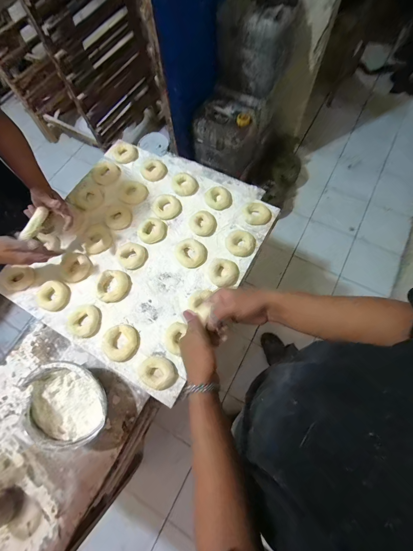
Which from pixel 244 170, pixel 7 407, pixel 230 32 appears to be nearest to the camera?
pixel 7 407

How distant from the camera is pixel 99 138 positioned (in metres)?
1.717

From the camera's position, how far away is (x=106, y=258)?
0.687 meters

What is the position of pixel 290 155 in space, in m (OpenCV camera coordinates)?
(0.576, -0.823, 1.756)

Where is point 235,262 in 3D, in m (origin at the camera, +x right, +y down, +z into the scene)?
(0.075, -0.035, 0.666)

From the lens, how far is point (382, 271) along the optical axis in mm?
1614

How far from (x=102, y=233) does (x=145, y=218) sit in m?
0.128

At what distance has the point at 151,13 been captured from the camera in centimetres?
83.4

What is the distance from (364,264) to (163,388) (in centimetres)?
157.4

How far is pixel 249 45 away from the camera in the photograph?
1100mm

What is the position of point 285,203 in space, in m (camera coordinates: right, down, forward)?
(0.526, -0.479, 1.707)

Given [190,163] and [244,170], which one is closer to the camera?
[190,163]

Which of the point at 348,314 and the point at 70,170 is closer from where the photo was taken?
the point at 348,314

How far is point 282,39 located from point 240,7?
0.759 feet

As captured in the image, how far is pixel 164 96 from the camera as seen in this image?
1.108m

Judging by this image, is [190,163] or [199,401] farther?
[190,163]

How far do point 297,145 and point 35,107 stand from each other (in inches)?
80.24

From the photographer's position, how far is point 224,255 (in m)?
0.675

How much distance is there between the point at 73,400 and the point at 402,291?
72.06 inches

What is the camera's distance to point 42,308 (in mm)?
644

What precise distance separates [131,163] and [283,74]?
1083 millimetres

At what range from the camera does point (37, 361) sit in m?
0.686

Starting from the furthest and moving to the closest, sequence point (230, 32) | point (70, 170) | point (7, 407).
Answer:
point (70, 170) > point (230, 32) > point (7, 407)
